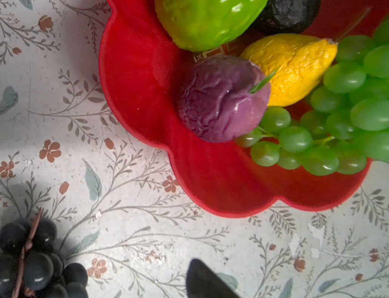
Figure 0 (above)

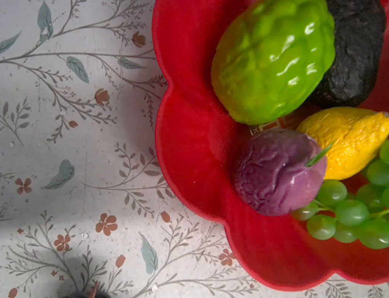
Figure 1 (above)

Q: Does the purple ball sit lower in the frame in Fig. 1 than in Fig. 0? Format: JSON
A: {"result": "yes"}
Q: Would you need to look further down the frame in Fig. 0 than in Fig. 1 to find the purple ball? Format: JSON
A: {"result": "no"}
